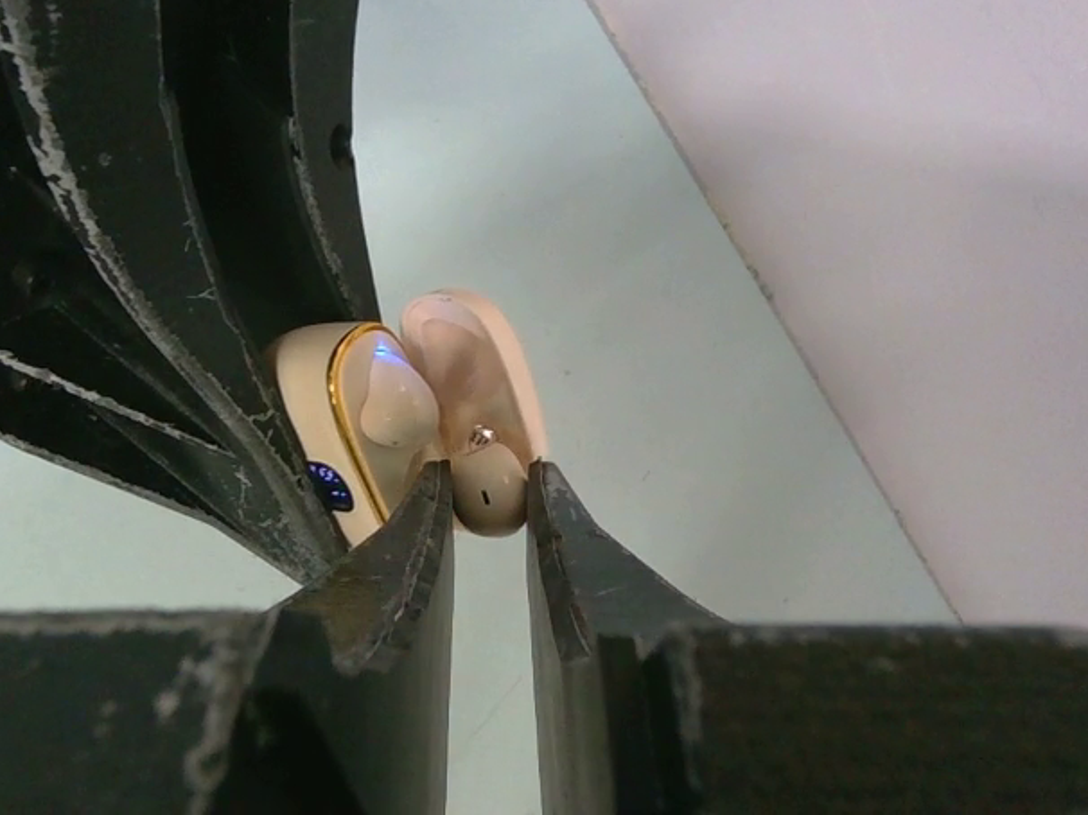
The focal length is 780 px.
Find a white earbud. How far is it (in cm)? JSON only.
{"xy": [485, 469], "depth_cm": 14.3}
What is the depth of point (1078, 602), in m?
0.70
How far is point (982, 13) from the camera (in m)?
0.53
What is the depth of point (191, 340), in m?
0.12
